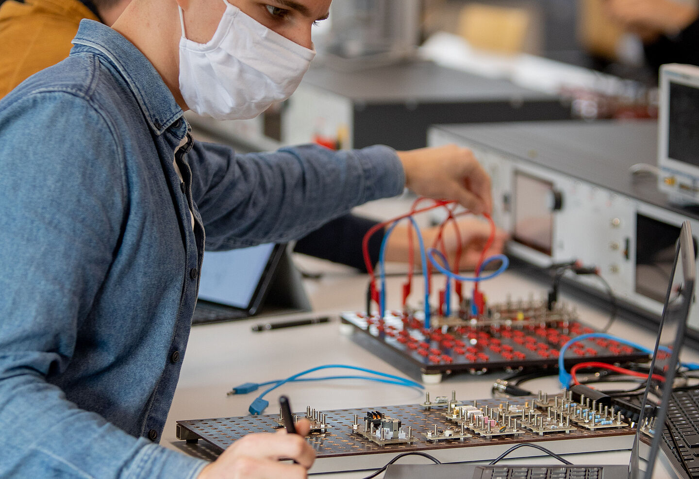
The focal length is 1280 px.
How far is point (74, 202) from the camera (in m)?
1.384
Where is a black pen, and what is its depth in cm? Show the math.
Location: (289, 323)
Endpoints: (252, 328), (329, 319)
Apparent size = √((329 - 252)² + (328 - 319)²) = 78 px
Actual size ≈ 12.7 cm
Distance from the camera = focal length × actual size / apparent size = 1280 × 12.7 / 78 = 208.4 cm
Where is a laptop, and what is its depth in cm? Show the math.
Location: (248, 284)
Endpoints: (199, 292), (300, 277)
Apparent size = √((300 - 199)² + (292 - 277)²) = 102 px
Actual size ≈ 17.4 cm
Distance from the camera = focal length × actual size / apparent size = 1280 × 17.4 / 102 = 218.4 cm
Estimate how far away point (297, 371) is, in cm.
190.2
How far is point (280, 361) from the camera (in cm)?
194.4
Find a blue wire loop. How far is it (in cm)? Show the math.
Location: (364, 370)
Endpoints: (255, 398), (424, 387)
Apparent size = √((424 - 255)² + (398 - 387)²) = 169 px
Actual size ≈ 24.6 cm
Distance from the camera = focal length × actual size / apparent size = 1280 × 24.6 / 169 = 186.3 cm
